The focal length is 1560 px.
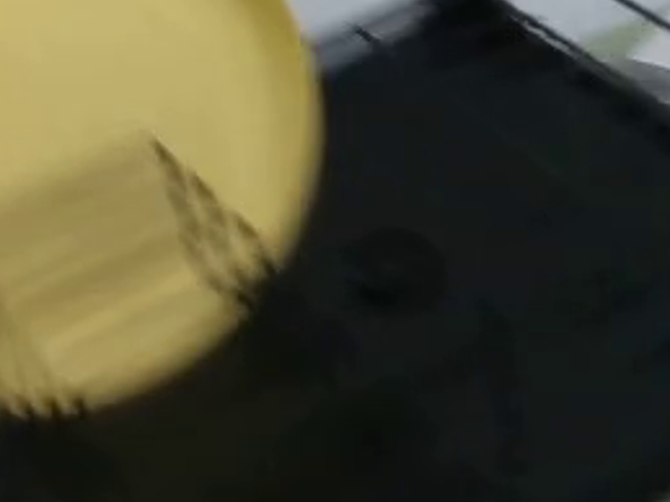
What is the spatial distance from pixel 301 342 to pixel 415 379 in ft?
0.177

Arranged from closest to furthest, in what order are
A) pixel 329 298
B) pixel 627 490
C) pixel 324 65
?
pixel 627 490, pixel 329 298, pixel 324 65

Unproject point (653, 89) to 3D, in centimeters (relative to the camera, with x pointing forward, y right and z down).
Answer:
(78.2, 16.2, -8.2)

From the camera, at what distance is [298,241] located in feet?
2.261

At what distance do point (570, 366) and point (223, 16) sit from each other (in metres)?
0.192

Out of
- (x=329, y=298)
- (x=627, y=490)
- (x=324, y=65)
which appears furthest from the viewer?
(x=324, y=65)

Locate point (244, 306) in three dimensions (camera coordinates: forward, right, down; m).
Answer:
(0.639, -0.036, 0.022)

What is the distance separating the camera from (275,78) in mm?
624

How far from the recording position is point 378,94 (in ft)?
2.541

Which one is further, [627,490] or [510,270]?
[510,270]

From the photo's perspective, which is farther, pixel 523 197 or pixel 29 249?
pixel 523 197

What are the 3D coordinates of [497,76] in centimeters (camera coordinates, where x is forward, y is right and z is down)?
(77.5, 8.1, -8.7)

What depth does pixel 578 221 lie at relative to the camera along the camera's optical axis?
2.224 ft

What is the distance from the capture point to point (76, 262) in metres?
0.615

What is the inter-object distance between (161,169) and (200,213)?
0.024 metres

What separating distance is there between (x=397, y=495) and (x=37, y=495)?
13.3 centimetres

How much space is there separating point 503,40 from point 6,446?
1.099 ft

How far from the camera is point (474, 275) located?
0.656 metres

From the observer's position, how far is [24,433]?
618mm

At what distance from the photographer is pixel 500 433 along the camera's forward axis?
1.900 feet

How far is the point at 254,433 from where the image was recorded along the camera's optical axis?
600 mm

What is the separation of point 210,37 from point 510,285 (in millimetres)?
160
